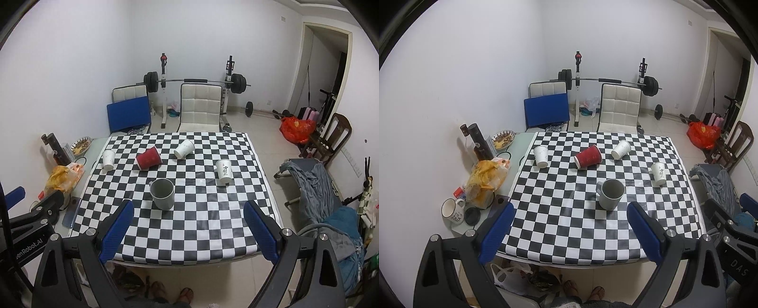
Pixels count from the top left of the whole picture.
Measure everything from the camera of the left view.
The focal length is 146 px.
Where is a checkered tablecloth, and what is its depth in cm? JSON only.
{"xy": [189, 225], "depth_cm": 49.2}
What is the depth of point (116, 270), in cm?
68.6
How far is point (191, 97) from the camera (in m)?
1.325
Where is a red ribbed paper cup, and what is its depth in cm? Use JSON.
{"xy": [149, 158], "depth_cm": 63.7}
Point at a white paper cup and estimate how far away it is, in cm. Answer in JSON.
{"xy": [184, 148], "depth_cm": 69.4}
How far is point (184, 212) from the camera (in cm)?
52.8
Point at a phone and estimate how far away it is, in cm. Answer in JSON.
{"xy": [71, 213], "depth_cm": 46.7}
